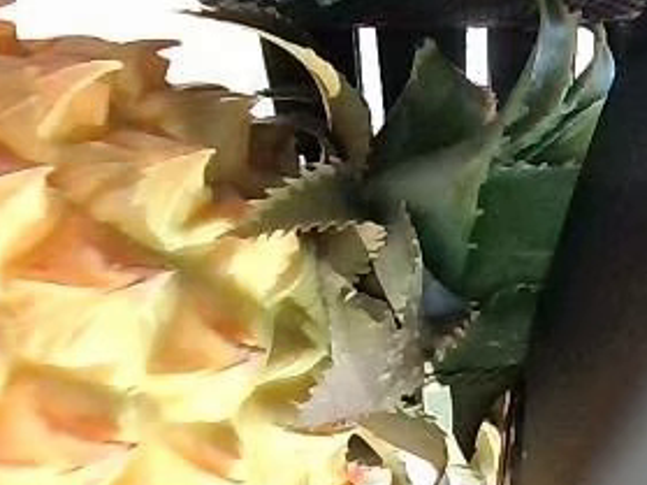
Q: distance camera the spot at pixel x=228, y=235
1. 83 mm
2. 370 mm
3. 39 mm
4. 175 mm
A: 1
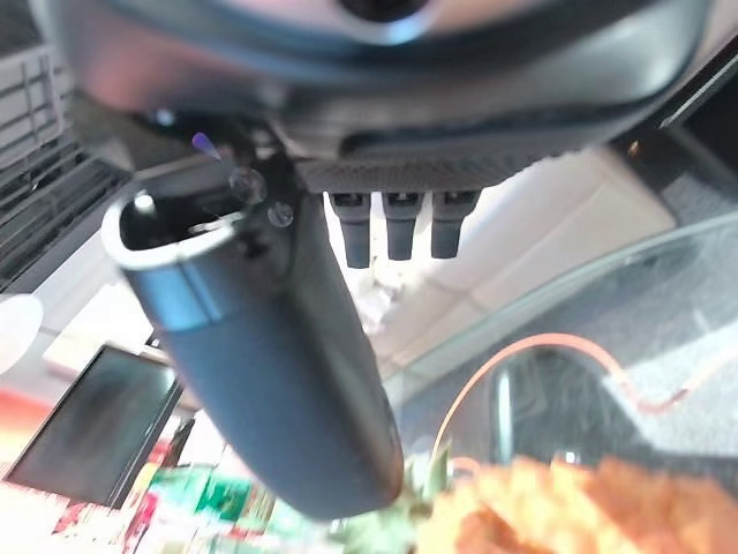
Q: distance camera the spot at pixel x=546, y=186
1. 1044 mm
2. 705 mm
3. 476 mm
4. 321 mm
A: 3
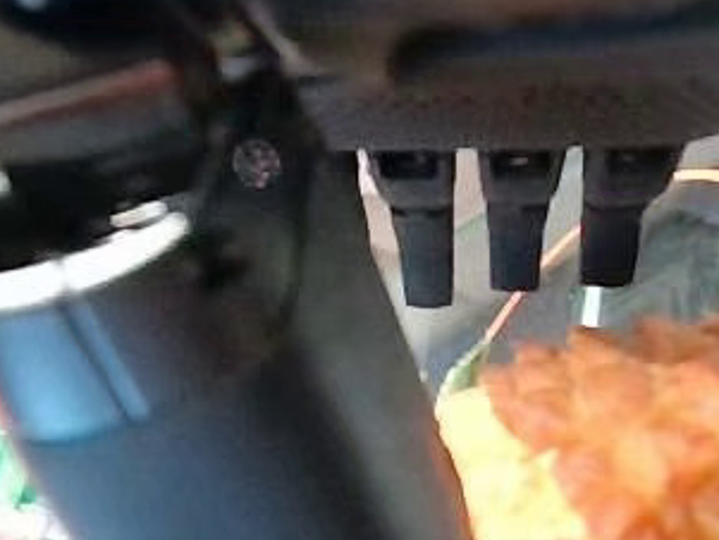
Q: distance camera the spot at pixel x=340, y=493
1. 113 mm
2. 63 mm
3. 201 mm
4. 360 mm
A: 2
